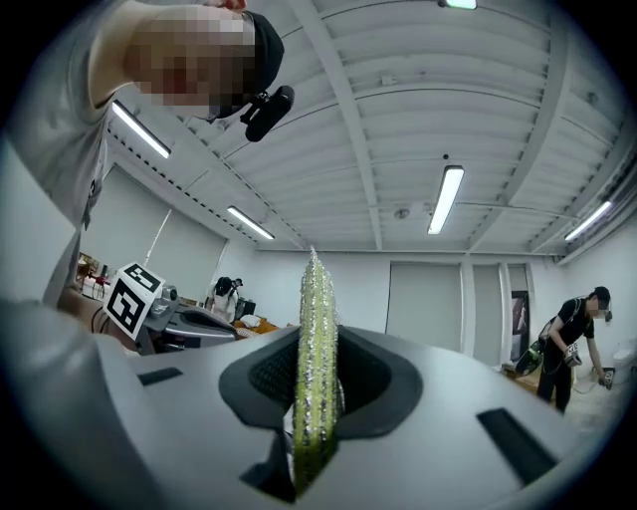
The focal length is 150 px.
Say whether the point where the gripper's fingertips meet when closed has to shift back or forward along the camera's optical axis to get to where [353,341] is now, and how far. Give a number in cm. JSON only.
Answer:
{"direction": "back", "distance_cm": 2.7}

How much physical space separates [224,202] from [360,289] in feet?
11.340

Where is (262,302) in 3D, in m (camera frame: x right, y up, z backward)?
(-1.631, -1.307, -3.848)

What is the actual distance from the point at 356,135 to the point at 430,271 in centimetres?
290.8

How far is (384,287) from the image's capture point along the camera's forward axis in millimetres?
2946

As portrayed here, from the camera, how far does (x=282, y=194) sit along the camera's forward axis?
233.1cm

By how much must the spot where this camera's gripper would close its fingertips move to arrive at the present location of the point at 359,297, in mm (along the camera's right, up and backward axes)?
(786, -847, -2935)

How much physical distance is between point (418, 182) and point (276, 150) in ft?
5.782

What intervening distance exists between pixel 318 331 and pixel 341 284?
10.829 ft

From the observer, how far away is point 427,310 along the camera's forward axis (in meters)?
2.512

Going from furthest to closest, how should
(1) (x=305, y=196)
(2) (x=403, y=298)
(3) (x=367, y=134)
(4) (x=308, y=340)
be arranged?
(2) (x=403, y=298) > (1) (x=305, y=196) > (3) (x=367, y=134) > (4) (x=308, y=340)

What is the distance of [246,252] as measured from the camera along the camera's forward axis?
173.87 inches

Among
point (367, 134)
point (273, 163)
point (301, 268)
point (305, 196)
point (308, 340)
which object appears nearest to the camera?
point (308, 340)

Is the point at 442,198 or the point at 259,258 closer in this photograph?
the point at 442,198

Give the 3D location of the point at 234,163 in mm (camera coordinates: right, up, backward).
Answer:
(-1259, 1293, -1800)

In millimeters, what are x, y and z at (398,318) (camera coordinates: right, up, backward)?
(1495, -1258, -2663)

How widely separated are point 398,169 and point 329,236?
2.086 m

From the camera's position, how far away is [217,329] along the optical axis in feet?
0.668

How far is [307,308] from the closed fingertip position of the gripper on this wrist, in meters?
0.030

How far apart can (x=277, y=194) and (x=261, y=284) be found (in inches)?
107.13

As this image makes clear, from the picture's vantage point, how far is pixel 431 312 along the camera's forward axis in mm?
2469

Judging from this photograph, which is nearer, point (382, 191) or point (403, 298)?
point (382, 191)

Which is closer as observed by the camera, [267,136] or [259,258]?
[267,136]

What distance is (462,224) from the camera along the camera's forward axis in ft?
6.462

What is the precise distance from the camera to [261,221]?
332.5 centimetres

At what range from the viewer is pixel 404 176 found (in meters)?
1.556

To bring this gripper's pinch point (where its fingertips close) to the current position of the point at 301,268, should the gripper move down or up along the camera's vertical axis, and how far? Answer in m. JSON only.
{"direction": "down", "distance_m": 0.312}
